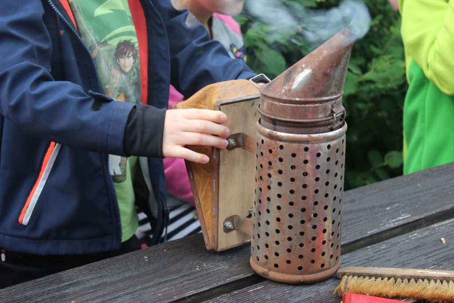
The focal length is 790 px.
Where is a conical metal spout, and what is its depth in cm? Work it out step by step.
Position in the image: (309, 90)
Edges: (276, 130), (355, 29)
Size in the image = √((355 - 276)² + (130 - 29)²) = 128 px
True size ≈ 14.7 cm
Depth = focal length · true size / size in the image = 790 · 14.7 / 128 = 90.7 cm
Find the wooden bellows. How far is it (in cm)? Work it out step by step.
Position in the image: (225, 165)
Edges: (218, 249), (230, 80)
Size in the image = √((230 - 218)² + (249 - 80)²) = 169 px
True size ≈ 21.9 cm
Depth = focal length · true size / size in the image = 790 · 21.9 / 169 = 102.4 cm
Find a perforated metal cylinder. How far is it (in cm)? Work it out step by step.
Position in the image: (298, 204)
Edges: (292, 282), (302, 135)
Size in the image = √((302 - 292)² + (282 - 135)²) = 147 px
True size ≈ 17.5 cm
Depth = focal length · true size / size in the image = 790 · 17.5 / 147 = 94.0 cm
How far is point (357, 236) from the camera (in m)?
1.080
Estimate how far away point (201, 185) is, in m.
1.028
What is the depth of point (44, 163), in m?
1.118
